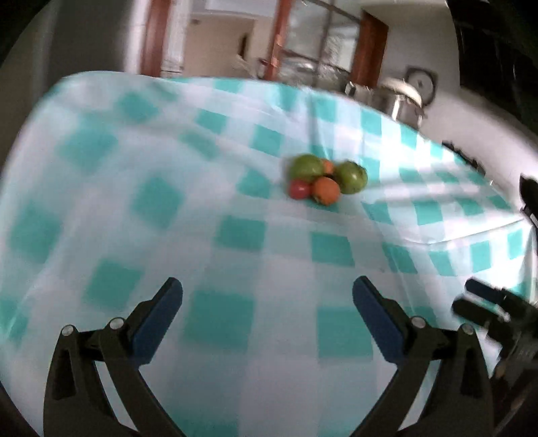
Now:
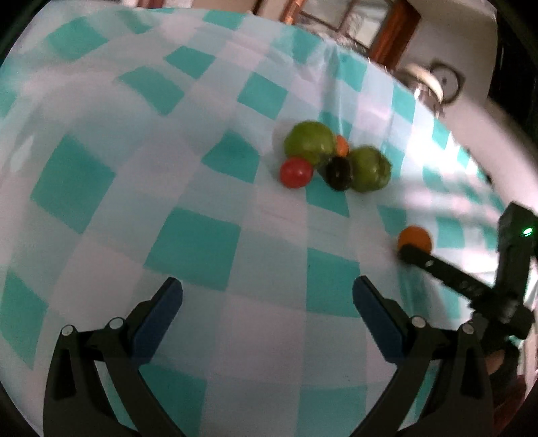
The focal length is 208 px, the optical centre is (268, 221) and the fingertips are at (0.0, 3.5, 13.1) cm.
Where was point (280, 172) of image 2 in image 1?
[289, 191]
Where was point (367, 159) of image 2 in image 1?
[347, 170]
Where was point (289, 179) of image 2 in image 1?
[295, 194]
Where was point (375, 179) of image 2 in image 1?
[356, 183]
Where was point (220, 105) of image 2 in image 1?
[237, 151]
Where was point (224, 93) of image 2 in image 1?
[239, 142]
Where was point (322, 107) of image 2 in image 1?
[309, 141]
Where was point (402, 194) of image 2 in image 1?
[382, 191]
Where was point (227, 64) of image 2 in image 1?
[237, 121]
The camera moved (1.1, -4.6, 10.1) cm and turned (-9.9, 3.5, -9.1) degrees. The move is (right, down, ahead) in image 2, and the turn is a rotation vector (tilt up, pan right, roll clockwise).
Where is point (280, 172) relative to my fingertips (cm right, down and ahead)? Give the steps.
Match in image 1: (289, 191)
Lens distortion: too large to triangulate
Depth ≈ 21.0 cm
Right of the camera = (x - centre x) × depth / focal length = (280 - 268) × 21.0 / 208 = 1.2 cm
Down from the camera = (y - centre y) × depth / focal length = (172 - 221) × 21.0 / 208 = -4.9 cm
From the fingertips = (right, down, depth) - fingertips = (1.2, -4.9, 21.0) - (0.0, 3.5, 13.1) = (1.2, -8.4, 7.9) cm
If I closed now, would that point be between the fingertips? no
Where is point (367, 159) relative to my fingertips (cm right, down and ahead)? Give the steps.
Match in image 1: (347, 170)
Lens distortion: too large to triangulate
Depth ≈ 22.8 cm
Right of the camera ≈ 12.2 cm
Down from the camera ≈ -7.6 cm
From the fingertips = (right, down, depth) - fingertips = (12.2, -7.6, 22.8) - (0.0, 3.5, 13.1) = (12.2, -11.1, 9.7) cm
If I closed now, would that point be between the fingertips? no
